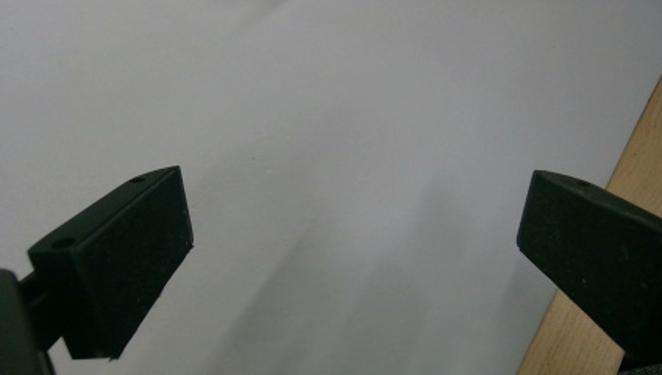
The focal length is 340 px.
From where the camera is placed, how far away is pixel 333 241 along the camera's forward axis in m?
0.138

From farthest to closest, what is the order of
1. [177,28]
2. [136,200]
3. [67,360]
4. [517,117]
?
[177,28] → [517,117] → [67,360] → [136,200]

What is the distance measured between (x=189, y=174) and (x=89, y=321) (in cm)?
10.7

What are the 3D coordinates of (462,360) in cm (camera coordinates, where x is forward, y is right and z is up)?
(11.4, 4.5, -5.8)

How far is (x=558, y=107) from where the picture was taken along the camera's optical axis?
0.161m

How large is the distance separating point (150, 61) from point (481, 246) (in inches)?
8.11

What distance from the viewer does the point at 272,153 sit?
0.161 metres

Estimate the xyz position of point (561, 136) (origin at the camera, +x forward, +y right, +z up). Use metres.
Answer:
(0.153, 0.104, 0.023)

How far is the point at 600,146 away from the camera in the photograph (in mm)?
149

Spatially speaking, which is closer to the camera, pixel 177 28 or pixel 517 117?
pixel 517 117

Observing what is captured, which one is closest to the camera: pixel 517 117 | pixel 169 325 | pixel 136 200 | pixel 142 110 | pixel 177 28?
pixel 136 200

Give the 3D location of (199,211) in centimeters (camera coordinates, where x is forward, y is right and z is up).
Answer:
(15.0, -5.9, -1.1)

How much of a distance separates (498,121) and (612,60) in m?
0.074

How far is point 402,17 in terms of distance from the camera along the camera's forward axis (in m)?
0.201

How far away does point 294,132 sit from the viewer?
0.167 meters

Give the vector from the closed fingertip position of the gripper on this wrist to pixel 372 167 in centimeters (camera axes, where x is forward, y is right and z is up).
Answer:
(4.1, 0.9, 1.1)

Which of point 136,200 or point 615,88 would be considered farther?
point 615,88

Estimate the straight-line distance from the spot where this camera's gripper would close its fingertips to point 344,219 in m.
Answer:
0.033

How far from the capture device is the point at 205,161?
163 mm

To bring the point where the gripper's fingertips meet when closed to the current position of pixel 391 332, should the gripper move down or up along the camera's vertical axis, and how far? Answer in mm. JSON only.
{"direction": "down", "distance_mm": 49}

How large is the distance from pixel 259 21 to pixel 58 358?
0.194 m

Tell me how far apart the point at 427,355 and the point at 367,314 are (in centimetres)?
2.4

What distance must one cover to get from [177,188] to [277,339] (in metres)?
0.069

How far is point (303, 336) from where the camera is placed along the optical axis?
0.400 feet

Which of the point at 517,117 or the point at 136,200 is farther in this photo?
the point at 517,117

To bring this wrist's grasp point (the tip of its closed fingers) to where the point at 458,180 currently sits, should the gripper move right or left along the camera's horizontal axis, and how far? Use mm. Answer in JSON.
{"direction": "right", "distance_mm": 45}

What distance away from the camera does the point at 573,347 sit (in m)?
0.113
